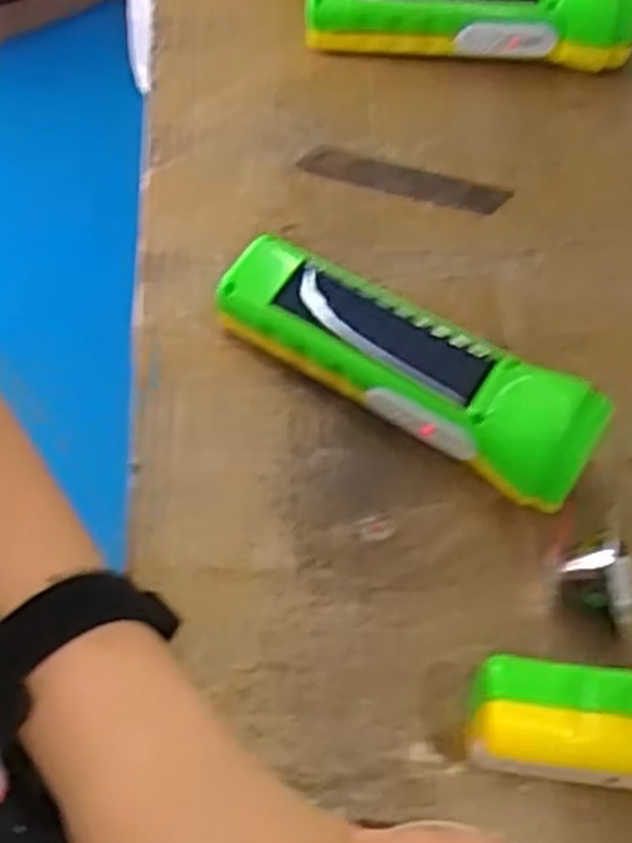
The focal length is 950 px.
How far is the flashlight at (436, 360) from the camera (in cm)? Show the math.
Opposite edges: (222, 277), (591, 460)
Physical size ≈ 16.9 cm
Apparent size = √((591 - 222)² + (460 - 277)²) = 412 px
Depth = focal length · physical size / apparent size = 950 · 16.9 / 412 = 39.0 cm
